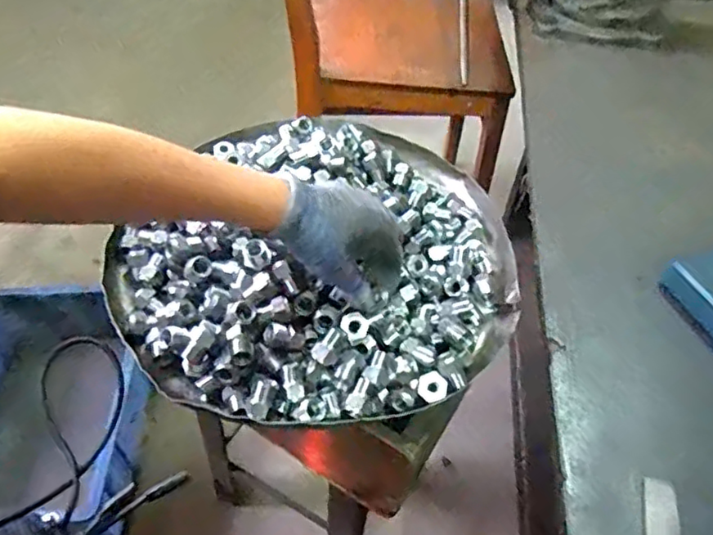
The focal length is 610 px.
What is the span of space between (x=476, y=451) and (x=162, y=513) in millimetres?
553

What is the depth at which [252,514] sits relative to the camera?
1.005 meters

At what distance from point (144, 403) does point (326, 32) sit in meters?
0.750

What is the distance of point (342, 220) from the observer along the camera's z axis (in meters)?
0.427

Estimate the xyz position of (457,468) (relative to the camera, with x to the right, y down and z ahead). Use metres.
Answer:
(0.172, 0.341, 1.036)

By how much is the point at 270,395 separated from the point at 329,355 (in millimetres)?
56

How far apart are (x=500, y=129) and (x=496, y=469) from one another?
1.904ft

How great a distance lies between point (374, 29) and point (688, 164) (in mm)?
697

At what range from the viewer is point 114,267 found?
559 millimetres

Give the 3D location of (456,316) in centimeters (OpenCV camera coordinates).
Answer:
(9.0, 4.4, 54.8)

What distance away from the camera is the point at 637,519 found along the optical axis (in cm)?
40.8

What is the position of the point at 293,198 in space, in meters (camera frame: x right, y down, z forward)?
(-0.043, -0.047, 0.414)

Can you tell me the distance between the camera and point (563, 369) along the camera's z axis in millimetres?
496

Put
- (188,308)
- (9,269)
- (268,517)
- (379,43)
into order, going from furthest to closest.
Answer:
(9,269), (379,43), (268,517), (188,308)

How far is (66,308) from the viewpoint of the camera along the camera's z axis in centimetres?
106.5

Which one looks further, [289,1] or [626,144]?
[289,1]

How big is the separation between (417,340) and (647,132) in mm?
389

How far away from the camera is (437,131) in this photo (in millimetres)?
1456

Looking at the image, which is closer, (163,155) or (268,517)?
(163,155)

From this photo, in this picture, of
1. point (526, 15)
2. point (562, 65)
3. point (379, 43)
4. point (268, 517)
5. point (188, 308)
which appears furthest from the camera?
point (379, 43)

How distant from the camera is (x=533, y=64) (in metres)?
0.786

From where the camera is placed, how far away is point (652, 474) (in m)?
0.428

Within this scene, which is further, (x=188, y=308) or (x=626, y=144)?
(x=626, y=144)
